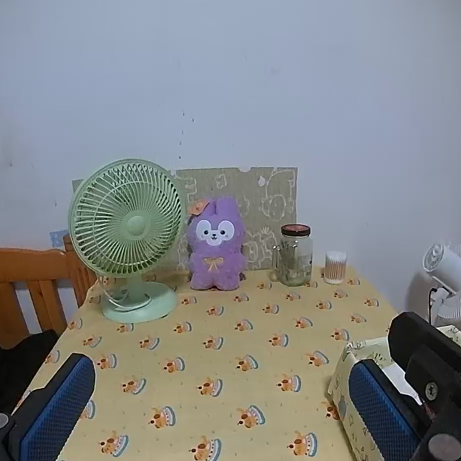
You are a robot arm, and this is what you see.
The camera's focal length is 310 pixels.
<question>Dragging a cursor across the photo from the left edge to the right edge, which would it pass first, the purple plush or the green fan?</question>
<answer>the green fan</answer>
<question>If a strip of tape covers one side edge of the picture far enough to hide the green fan but not the purple plush, which edge is it on: left or right?</question>
<answer>left</answer>
